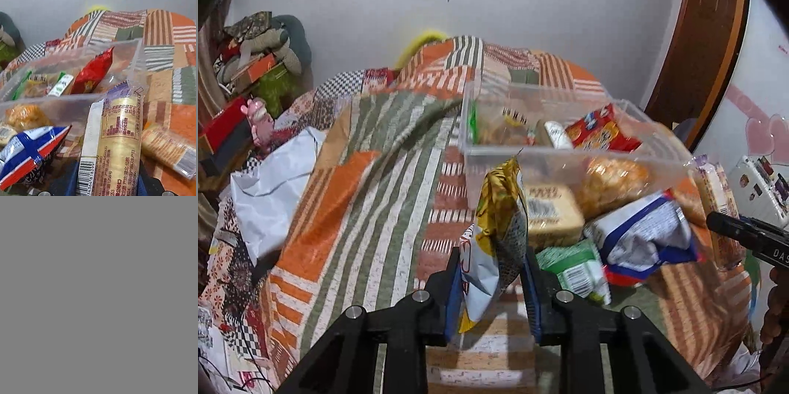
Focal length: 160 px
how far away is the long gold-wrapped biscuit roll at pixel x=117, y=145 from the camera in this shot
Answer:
That's 0.098 m.
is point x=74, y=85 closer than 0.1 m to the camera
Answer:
no
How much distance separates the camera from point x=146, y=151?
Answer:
Somewhere near 0.156 m.
